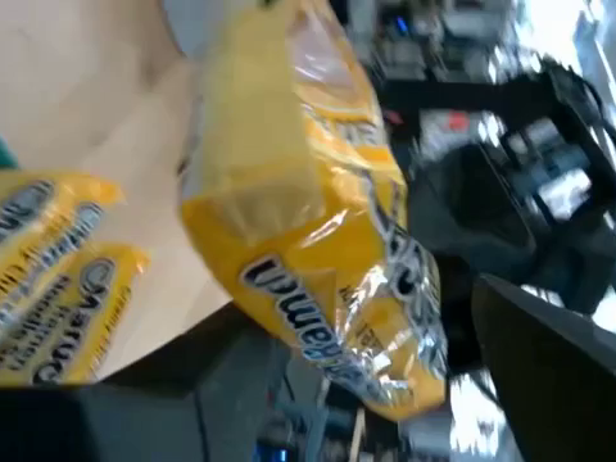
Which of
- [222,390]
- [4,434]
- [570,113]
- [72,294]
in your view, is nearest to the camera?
[4,434]

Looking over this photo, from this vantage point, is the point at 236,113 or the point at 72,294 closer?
the point at 236,113

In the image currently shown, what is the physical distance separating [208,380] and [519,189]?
0.19 metres

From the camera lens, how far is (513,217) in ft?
0.63

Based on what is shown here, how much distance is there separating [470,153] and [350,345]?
153 millimetres

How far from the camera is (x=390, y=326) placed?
0.09 meters

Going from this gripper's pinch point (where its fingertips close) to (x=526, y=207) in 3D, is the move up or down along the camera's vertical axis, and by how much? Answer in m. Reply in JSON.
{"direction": "up", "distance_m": 0.031}

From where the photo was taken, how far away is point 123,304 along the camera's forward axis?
23.4 cm

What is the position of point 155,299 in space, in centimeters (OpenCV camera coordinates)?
(-15.9, 7.2, 44.4)

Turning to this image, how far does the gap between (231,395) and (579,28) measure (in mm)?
4682

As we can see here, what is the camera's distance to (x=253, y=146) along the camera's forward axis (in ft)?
0.21

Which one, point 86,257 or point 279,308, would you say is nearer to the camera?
point 279,308

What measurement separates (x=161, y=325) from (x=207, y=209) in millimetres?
433

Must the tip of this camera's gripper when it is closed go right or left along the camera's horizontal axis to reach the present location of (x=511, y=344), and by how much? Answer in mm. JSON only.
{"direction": "right", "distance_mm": 24}

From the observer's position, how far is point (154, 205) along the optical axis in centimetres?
42.4

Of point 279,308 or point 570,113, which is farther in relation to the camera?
point 570,113

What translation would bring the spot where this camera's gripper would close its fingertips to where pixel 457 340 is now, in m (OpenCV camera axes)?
(0.071, 0.044, 0.127)

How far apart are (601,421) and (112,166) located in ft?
1.24

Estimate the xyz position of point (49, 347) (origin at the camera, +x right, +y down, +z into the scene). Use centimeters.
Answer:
(-12.4, 5.6, 20.5)

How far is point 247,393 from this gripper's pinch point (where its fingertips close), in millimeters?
42

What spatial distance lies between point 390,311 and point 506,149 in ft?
0.54

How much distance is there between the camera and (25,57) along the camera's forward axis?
276 millimetres

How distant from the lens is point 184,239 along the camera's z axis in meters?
0.48

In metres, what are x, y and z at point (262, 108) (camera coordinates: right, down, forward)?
(-0.007, -0.020, 0.069)

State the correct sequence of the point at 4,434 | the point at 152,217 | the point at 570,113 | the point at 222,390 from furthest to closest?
the point at 152,217
the point at 570,113
the point at 222,390
the point at 4,434

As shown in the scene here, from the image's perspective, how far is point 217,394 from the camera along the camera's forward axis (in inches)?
2.49

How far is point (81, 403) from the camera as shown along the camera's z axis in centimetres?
3.6
